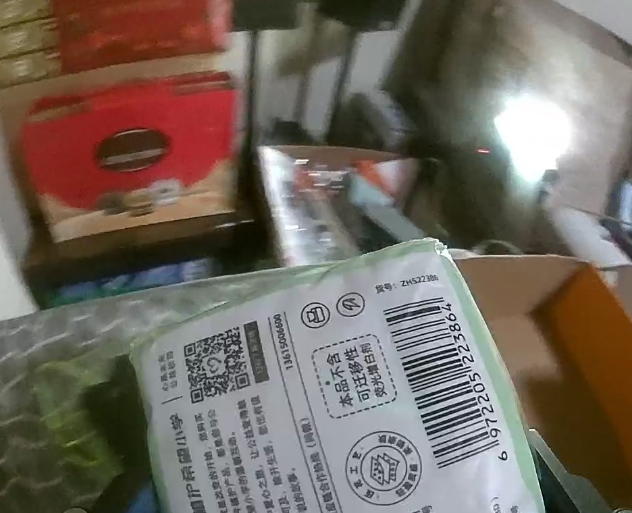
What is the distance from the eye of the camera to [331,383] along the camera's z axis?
3.26 inches

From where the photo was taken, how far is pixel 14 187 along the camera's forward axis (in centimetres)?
59.0

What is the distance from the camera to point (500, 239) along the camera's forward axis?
26.18 inches

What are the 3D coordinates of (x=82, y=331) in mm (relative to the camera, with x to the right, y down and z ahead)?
(-214, 60, 333)

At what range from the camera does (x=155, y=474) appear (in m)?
0.079

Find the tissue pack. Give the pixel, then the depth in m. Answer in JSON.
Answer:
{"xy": [346, 478], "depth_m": 0.073}

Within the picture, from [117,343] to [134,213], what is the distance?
38.5 cm

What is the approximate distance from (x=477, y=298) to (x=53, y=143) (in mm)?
588

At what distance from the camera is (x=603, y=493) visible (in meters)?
0.284

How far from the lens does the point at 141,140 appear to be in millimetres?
570

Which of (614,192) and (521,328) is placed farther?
(614,192)

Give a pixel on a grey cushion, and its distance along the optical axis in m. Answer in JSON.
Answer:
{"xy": [10, 416], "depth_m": 0.265}

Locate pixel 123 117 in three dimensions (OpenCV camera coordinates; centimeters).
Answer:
(-27.4, -20.6, 53.0)

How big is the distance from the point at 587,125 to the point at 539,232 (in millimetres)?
545

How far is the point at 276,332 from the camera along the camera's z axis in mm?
90

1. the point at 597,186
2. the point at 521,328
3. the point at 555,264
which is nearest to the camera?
the point at 555,264

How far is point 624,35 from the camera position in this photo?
3.325ft

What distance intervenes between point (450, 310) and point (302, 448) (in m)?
0.043
